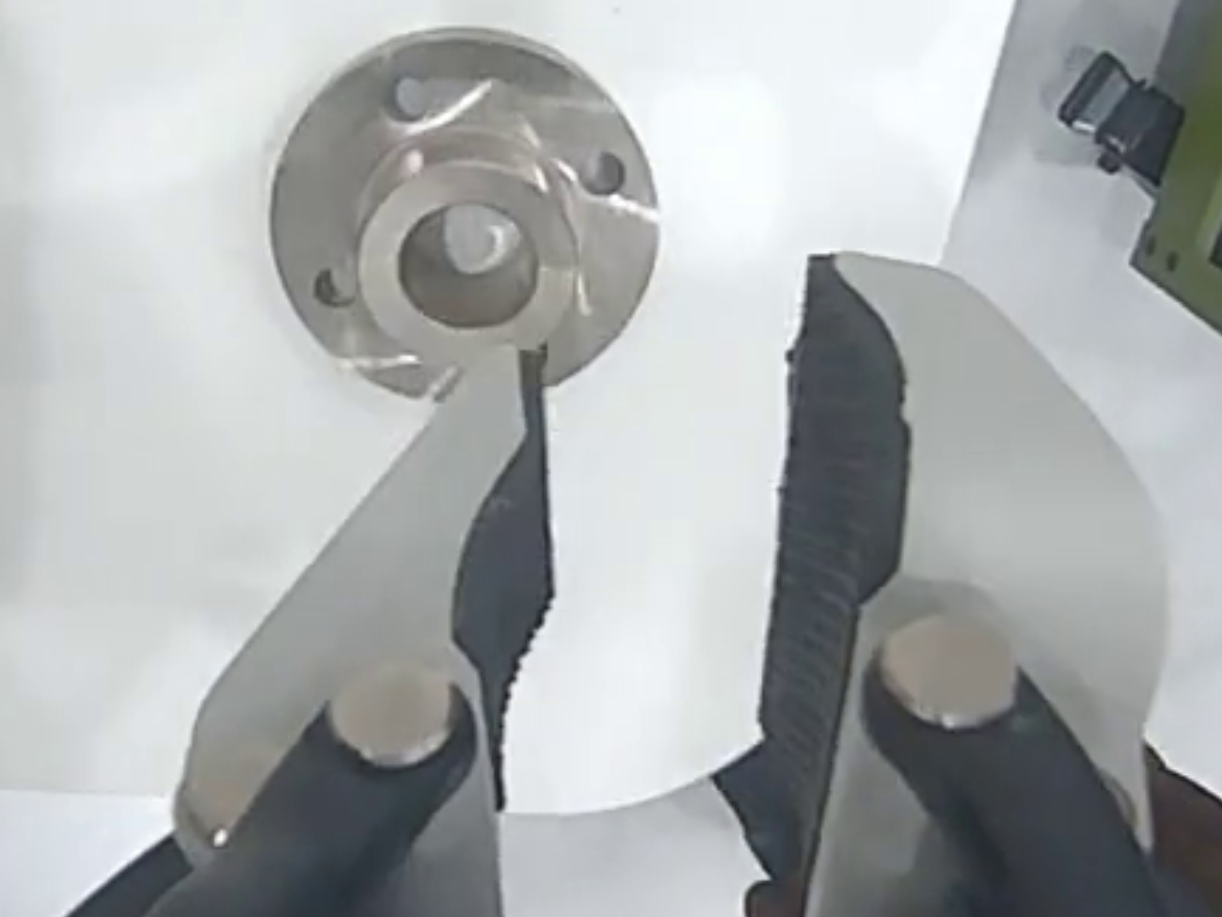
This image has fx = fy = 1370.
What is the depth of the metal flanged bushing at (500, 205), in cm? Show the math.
Physical size ≈ 5.6 cm
Opposite edges: (271, 231), (652, 189)
Size in pixels = √((652 - 271)² + (231 - 189)²) = 383 px
Depth = focal length · physical size / size in pixels = 1370 · 5.6 / 383 = 20.0 cm
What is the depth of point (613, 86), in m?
0.200
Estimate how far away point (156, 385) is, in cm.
21.0
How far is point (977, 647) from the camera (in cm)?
8.5
